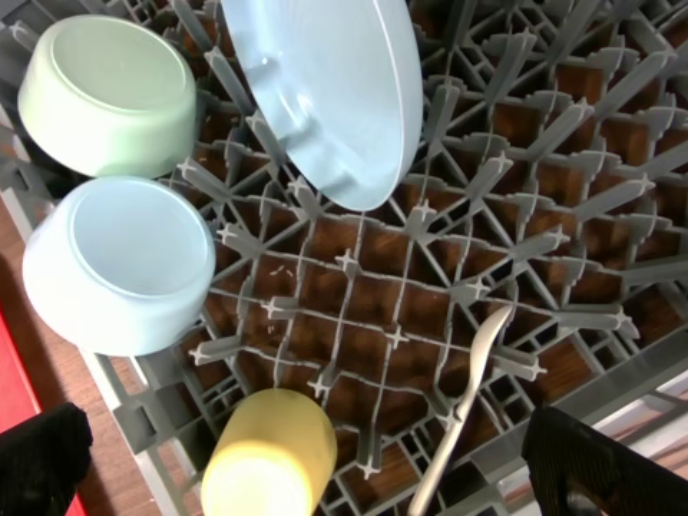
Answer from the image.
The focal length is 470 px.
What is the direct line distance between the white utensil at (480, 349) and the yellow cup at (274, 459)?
~15.0 centimeters
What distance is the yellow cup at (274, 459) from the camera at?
~22.6 centimeters
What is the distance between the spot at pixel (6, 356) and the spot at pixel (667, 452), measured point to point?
~51.6 centimeters
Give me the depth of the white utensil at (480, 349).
~30.5 centimeters
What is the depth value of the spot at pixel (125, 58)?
~28.7 centimeters
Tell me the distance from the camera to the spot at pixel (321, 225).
~35.7 centimeters
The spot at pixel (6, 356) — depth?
~37.1 centimeters
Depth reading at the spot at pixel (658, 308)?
~33.9 centimeters
